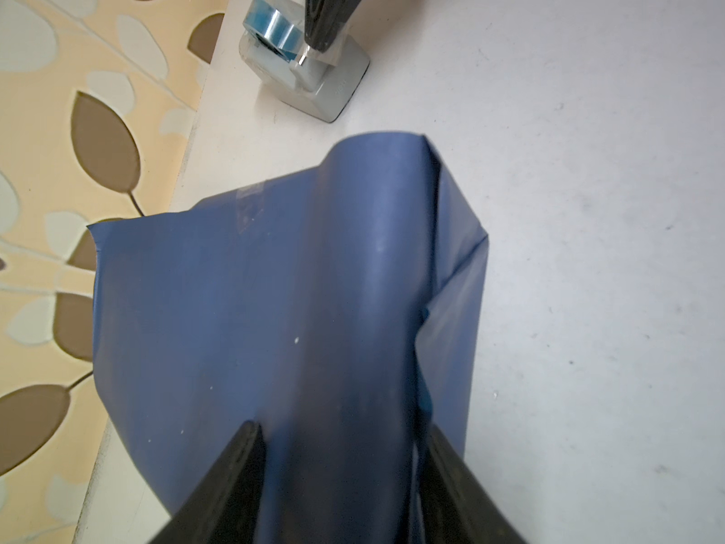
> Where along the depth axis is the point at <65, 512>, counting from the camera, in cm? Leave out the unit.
35.0
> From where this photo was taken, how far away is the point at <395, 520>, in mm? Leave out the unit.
72
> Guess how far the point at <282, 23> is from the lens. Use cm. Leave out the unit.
22.0
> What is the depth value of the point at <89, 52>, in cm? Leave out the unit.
36.1
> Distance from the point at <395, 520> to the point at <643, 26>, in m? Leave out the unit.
0.191
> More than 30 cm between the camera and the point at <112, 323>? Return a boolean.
False
